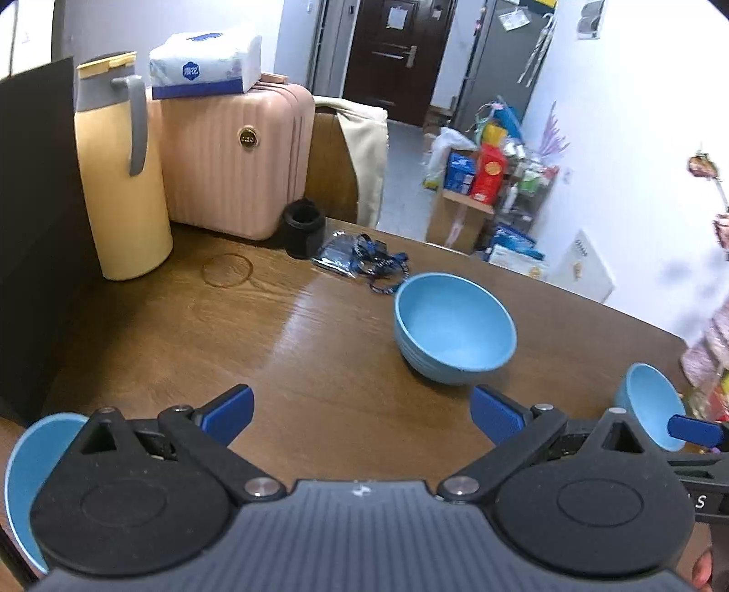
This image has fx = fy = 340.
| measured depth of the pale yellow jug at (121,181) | 33.1 centimetres |
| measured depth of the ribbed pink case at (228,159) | 42.8 centimetres |
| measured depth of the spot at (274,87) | 40.3 centimetres |
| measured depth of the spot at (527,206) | 199.3 centimetres |
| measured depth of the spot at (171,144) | 41.8 centimetres |
